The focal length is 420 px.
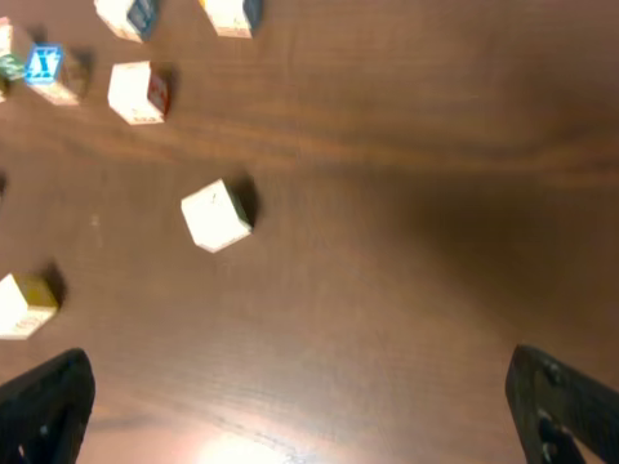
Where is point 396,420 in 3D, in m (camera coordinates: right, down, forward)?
(0.049, 0.108, 0.241)

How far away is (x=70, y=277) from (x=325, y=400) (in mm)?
203

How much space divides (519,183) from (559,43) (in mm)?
101

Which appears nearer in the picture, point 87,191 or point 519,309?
point 519,309

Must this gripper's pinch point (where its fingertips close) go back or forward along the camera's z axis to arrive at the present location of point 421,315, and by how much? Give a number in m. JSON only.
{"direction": "forward", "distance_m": 0.157}

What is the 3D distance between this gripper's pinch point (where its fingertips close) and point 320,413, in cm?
17.0

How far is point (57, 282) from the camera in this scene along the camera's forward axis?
11.80 inches

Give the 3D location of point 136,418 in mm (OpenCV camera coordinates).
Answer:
(-113, 121, 267)

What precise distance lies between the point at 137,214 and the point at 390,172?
182mm

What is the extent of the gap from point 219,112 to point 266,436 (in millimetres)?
224

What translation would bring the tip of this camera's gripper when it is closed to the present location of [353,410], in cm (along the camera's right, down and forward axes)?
(3.0, 7.0, 15.1)

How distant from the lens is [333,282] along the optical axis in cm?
26.5

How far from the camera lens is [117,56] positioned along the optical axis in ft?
1.111

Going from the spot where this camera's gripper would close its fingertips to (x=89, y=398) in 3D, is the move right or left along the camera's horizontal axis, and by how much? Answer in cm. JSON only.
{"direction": "left", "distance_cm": 4.6}

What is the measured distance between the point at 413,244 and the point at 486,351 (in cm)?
7.3

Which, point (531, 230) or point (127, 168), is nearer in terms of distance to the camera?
point (531, 230)

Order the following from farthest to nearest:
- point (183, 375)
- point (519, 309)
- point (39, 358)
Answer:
point (39, 358)
point (183, 375)
point (519, 309)

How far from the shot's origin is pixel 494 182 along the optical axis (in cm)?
26.3

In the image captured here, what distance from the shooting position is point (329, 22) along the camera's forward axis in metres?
0.310

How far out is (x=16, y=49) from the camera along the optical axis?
0.328m

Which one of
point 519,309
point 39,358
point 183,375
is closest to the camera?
point 519,309

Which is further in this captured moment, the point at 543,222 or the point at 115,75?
the point at 115,75

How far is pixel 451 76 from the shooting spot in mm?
284

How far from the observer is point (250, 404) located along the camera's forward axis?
25.7 cm

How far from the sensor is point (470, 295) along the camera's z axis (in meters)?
0.250

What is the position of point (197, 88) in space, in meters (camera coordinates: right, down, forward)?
(-0.086, -0.111, 0.317)

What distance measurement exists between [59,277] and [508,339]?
30.4 cm
